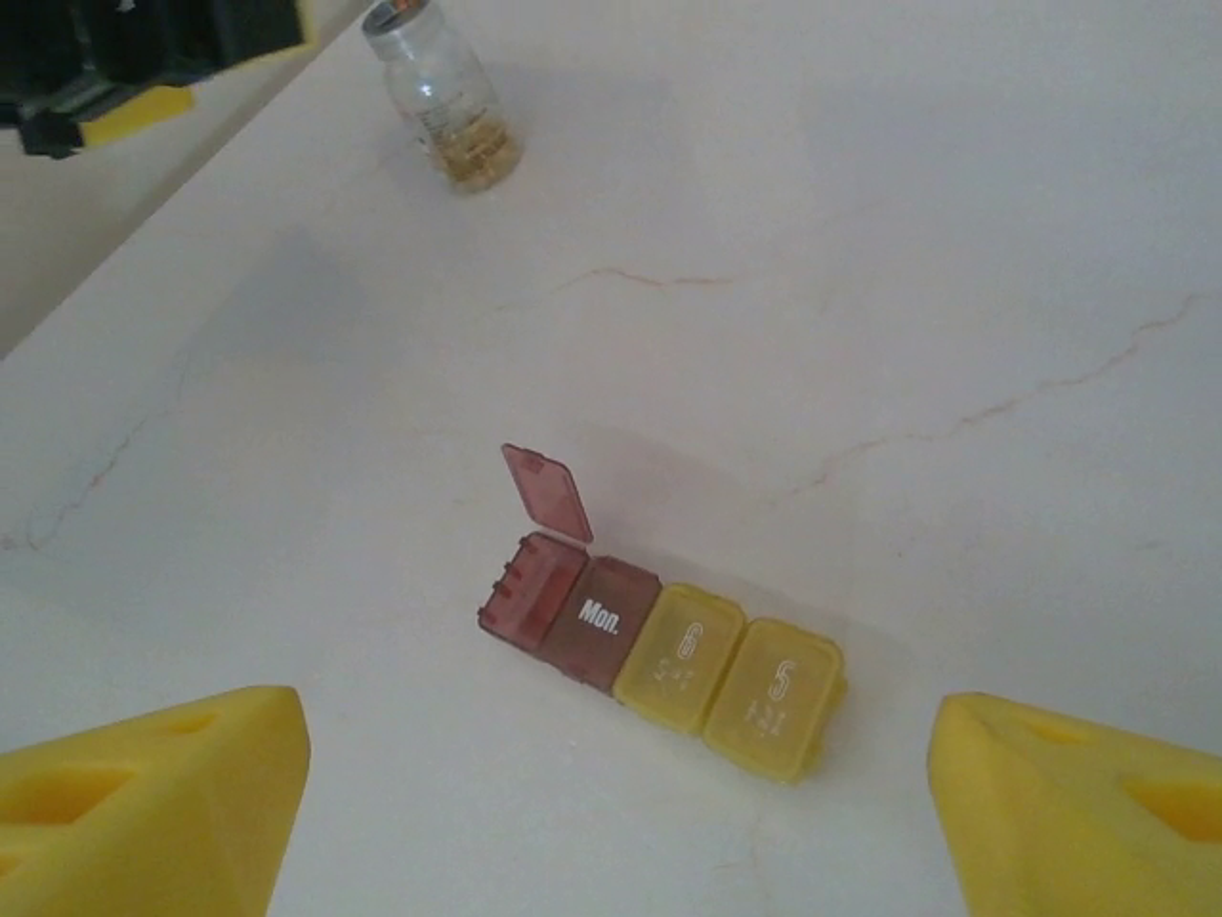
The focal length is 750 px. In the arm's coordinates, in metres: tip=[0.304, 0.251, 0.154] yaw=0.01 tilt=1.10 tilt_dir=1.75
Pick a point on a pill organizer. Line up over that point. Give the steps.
Pill organizer: pixel (659, 660)
Going straight down, the gripper lands at: (779, 861)
Offset right in the image ≈ -0.025 m
Offset up in the image ≈ 0.051 m
Image right, in the arm's axes = (cos(yaw), sin(yaw)) = (cos(0.01), sin(0.01)) = (1.000, 0.010)
Image up, in the arm's axes = (-sin(yaw), cos(yaw)) = (-0.010, 1.000)
Move = offset right * image right + offset up * image up = -0.025 * (1.000, 0.010) + 0.051 * (-0.010, 1.000) = (-0.026, 0.051) m
Target = tip + move = (0.304, 0.251) + (-0.026, 0.051) = (0.278, 0.302) m
Length of the move = sqrt((-0.026)^2 + 0.051^2) = 0.057 m
Lined up already (within 0.02 m)? 0.057 >= 0.02, so no
